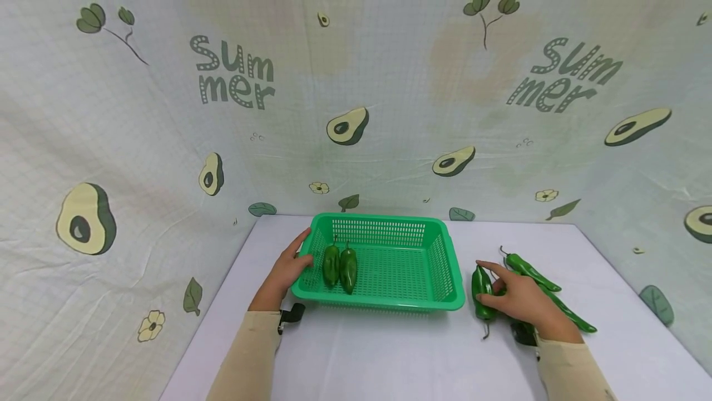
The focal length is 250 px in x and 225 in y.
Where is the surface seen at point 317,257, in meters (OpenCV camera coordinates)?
(-0.095, 0.160, 0.643)

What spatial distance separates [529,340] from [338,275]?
0.40m

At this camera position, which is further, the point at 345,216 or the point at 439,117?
the point at 345,216

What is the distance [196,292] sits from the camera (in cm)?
54.5

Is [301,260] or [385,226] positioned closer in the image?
[301,260]

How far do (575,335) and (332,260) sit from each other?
486 millimetres

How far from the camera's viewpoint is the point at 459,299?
0.49m

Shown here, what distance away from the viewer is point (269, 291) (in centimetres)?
48.0

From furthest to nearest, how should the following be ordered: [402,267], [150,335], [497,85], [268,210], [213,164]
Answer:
[268,210]
[402,267]
[213,164]
[497,85]
[150,335]

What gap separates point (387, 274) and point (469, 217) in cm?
34.7

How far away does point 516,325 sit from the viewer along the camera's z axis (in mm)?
504

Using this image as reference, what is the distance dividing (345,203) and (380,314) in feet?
1.16

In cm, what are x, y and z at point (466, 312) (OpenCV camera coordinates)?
(24.9, 27.7, 56.8)

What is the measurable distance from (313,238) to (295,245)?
2.33 inches

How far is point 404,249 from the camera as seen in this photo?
27.70 inches

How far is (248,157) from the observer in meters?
0.66

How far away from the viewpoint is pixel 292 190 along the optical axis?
742 mm

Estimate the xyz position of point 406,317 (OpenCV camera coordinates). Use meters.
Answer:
(0.114, 0.287, 0.565)

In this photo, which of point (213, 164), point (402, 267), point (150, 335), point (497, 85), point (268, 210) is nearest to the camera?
point (150, 335)

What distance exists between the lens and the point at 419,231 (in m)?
0.68

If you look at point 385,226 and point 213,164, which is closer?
point 213,164

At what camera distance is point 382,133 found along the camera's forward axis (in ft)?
1.88

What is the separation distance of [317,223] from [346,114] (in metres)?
0.31
